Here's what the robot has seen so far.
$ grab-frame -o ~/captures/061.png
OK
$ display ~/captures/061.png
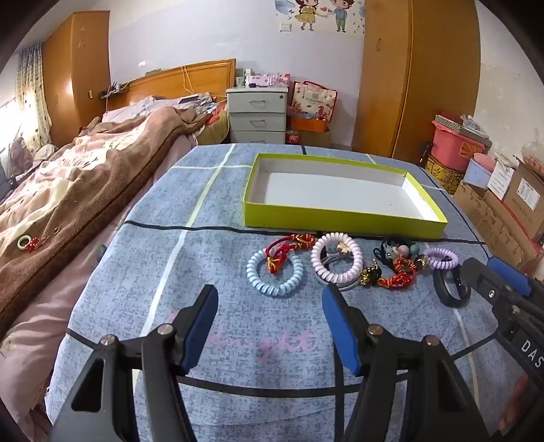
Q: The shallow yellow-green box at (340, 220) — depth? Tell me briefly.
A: It's roughly 0.224 metres from the lens.
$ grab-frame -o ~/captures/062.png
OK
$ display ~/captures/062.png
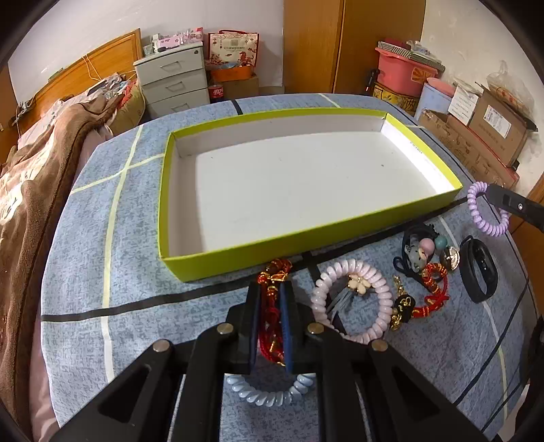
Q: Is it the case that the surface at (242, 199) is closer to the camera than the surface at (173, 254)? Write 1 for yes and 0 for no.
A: 0
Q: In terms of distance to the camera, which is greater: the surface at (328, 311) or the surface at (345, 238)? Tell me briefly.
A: The surface at (345, 238), it's more distant.
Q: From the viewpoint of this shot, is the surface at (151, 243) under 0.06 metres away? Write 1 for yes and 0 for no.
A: 0
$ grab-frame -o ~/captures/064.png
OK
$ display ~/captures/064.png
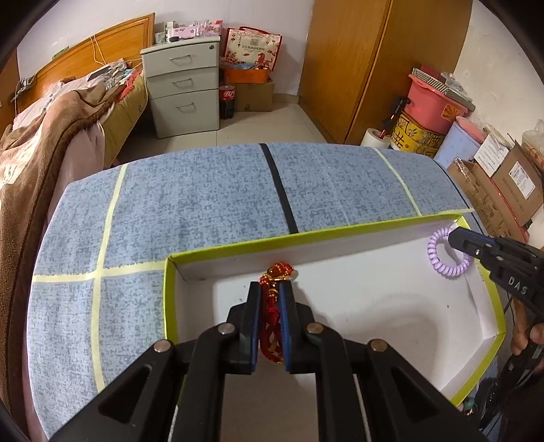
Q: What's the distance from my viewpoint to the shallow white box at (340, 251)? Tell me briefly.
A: Depth: 0.142 metres.
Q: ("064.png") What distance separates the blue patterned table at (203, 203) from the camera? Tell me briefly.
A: It's about 0.163 metres away.
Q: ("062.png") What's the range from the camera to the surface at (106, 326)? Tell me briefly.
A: Looks like 0.106 metres.
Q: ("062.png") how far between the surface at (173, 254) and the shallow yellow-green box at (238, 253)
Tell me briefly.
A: It comes to 0.043 metres.
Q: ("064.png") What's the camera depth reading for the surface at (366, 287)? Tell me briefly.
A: Approximately 0.136 metres.
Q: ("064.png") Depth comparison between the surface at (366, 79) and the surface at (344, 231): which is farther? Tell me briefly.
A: The surface at (366, 79) is deeper.
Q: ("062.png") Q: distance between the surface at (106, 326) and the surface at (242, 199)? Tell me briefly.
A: I get 0.147 metres.
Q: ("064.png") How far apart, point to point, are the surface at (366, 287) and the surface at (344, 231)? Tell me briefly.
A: Just about 0.047 metres.
